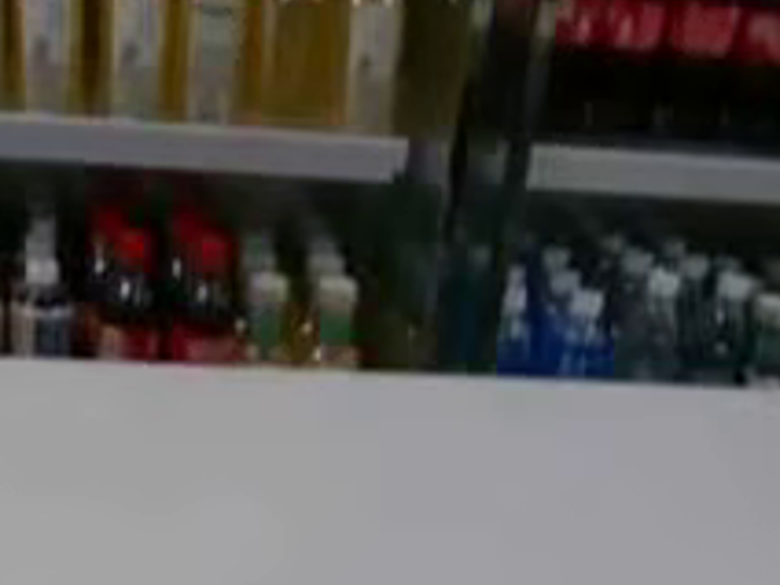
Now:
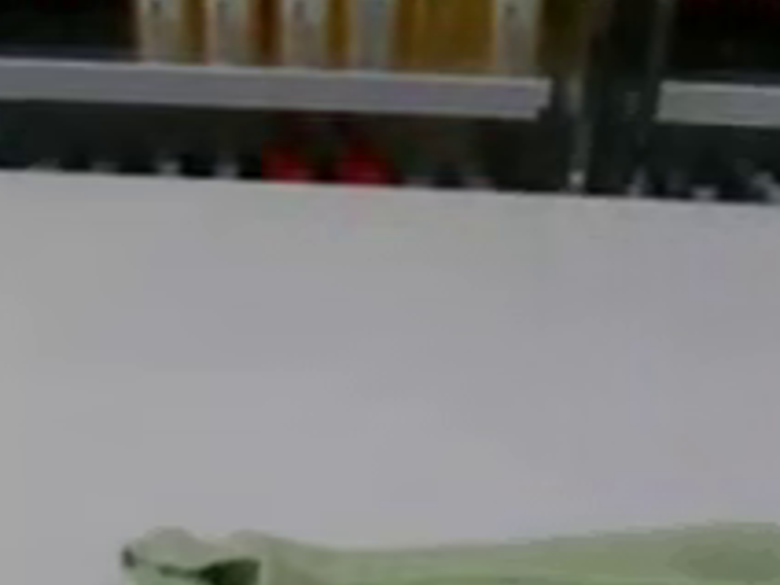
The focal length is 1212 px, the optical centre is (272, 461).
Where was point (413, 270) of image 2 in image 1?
[399, 530]
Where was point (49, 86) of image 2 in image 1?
out of view
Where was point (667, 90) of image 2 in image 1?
[535, 155]
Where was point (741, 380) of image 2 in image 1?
out of view
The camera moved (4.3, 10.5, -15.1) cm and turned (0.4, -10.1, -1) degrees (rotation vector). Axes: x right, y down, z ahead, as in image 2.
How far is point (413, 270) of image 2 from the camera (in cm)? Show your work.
Same point in image 1: (399, 530)
Lens distortion: small
Without the rotation = (399, 530) rotated by (-0.4, 10.1, 1) degrees = (620, 545)
Shift in y = 545 − 270 = 275 px
Pixels from centre = 545 − 461 = 84 px
Depth = (focal length × move down − pixels from centre × move ahead) ÷ shift = (1212 × 10.5 − 84 × (-15.1)) ÷ 275 = (12726 − (-1268.4)) ÷ 275 = 13994.4 ÷ 275 = 50.9 cm
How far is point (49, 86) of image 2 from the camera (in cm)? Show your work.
Same point in image 1: out of view, so can't triangulate
Depth by eye ≈ 124.5 cm
